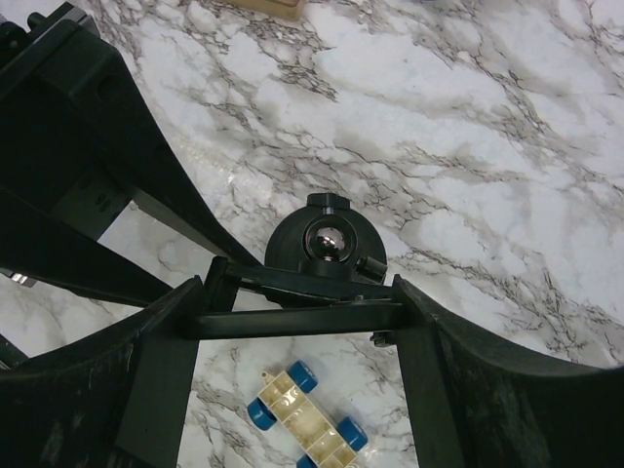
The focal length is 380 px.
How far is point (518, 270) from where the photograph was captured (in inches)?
14.10

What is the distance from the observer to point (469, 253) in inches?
14.20

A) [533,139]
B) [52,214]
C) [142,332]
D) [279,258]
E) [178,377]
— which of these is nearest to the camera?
[142,332]

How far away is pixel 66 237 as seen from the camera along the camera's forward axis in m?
0.123

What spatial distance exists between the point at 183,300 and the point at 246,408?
10.52 inches

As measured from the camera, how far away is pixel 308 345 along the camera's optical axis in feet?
1.162

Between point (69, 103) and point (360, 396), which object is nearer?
point (69, 103)

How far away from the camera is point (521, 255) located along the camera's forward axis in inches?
14.15

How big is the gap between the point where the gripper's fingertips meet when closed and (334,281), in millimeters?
26

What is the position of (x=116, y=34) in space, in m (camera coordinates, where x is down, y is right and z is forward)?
(-0.208, -0.205, 0.391)

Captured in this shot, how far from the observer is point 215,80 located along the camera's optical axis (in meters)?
0.383

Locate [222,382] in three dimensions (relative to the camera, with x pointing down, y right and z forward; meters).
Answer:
(0.135, -0.085, 0.352)

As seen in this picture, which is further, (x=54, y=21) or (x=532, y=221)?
(x=532, y=221)

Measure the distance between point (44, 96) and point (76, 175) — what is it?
0.037 meters

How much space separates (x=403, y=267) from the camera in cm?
36.0

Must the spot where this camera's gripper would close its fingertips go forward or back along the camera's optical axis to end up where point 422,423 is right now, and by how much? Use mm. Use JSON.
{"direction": "back", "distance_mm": 42}

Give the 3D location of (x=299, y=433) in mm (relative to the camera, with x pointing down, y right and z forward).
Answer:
(171, -13, 329)

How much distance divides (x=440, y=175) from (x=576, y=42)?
0.198 meters

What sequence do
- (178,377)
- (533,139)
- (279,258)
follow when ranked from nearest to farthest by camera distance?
(178,377), (279,258), (533,139)

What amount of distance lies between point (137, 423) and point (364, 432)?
0.288 metres

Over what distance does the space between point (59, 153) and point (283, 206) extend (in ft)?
0.807

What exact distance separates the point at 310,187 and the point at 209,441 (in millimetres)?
253

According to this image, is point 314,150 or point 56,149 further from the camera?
point 314,150

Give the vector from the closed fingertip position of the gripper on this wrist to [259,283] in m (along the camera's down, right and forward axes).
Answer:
(0.001, -0.018, 0.019)

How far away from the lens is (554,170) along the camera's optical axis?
0.368m

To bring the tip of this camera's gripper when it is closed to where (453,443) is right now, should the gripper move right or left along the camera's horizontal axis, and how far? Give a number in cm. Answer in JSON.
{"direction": "right", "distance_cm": 3.7}

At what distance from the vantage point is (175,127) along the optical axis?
0.379 meters
